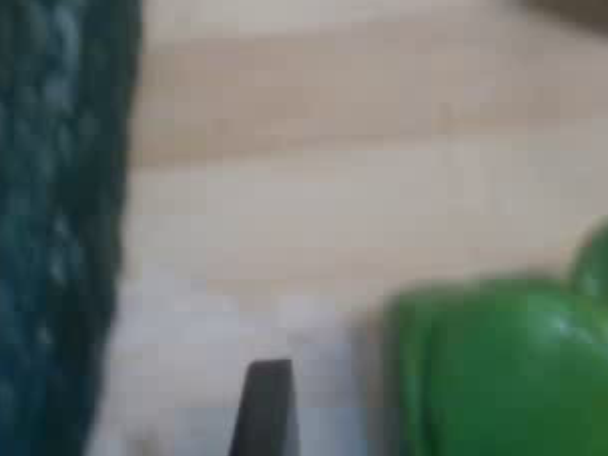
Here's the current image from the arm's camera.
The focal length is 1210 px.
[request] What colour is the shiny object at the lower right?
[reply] Bright green
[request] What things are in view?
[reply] A shiny green object like a pepper, a long dark green textured object, a dark gripper tip and a pale wood-like surface.
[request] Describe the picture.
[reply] A blurry close-up shows a dark green textured object on the left and a shiny green one at the lower right, on a pale striped surface.
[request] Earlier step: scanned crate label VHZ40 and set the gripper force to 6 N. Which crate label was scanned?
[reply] VHZ40
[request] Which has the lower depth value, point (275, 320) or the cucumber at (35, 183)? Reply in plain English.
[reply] Out of point (275, 320) and the cucumber at (35, 183), closest to the camera is the cucumber at (35, 183).
